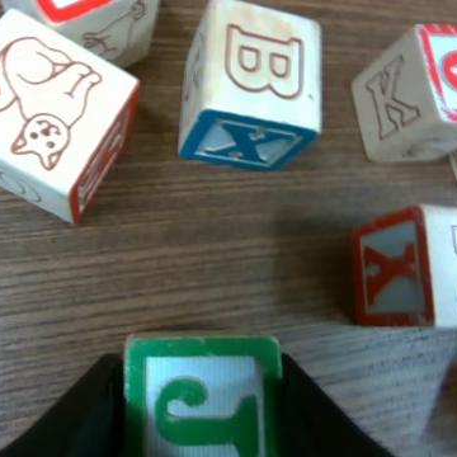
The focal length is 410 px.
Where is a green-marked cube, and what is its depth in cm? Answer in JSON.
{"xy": [203, 380], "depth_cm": 7.9}
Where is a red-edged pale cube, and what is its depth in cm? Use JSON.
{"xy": [432, 93], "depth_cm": 10.8}
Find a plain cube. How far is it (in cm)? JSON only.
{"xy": [31, 113], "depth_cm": 8.0}
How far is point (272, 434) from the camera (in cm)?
7.8
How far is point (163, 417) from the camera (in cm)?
7.7
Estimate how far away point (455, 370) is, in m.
0.129
